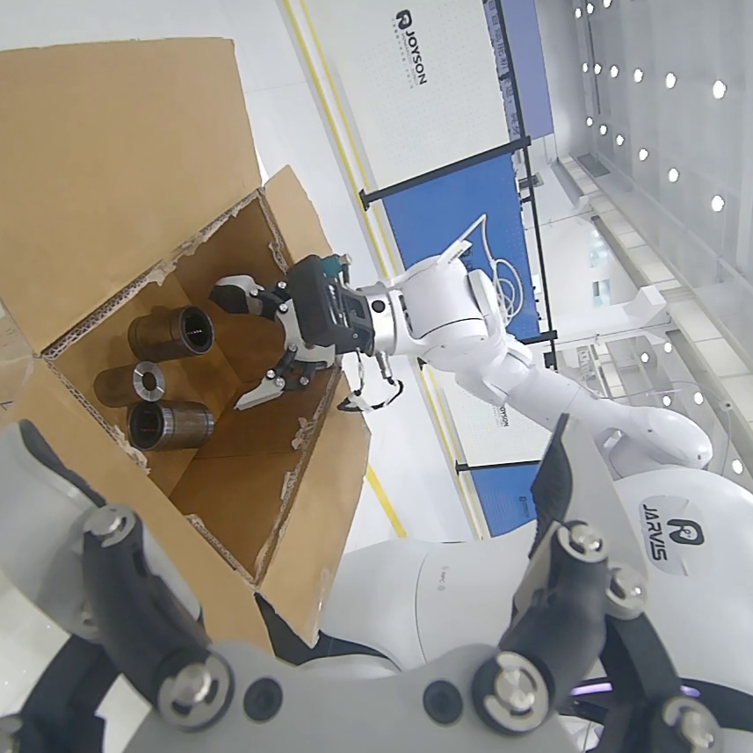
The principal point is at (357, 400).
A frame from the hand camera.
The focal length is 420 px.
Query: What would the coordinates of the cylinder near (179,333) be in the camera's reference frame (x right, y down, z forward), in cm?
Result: (-17.2, -6.9, 40.9)
